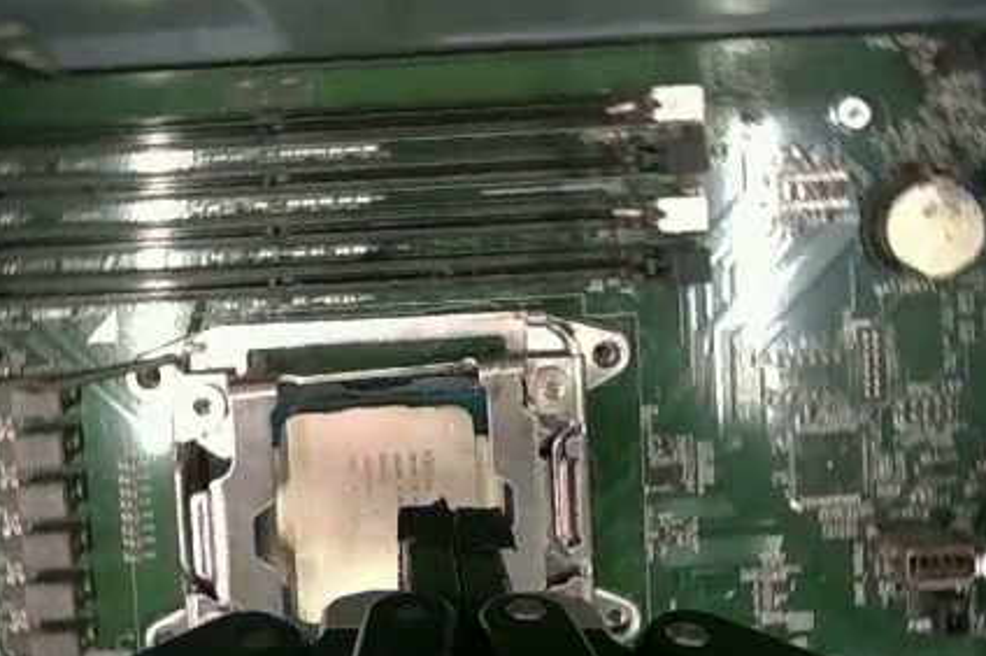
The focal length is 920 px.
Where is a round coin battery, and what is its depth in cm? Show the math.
Pixel: (933, 224)
Endpoints: (868, 208), (985, 240)
Span in the image = √((985 − 868)² + (240 − 208)²) = 121 px
Physical span ≈ 2.3 cm
Distance = focal length × physical span ÷ span in the image = 920 × 2.3 ÷ 121 = 17.5 cm
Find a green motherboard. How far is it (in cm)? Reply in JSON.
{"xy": [817, 415], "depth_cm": 19.1}
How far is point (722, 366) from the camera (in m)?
0.191
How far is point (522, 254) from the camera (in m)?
0.189
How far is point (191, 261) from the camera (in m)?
0.190
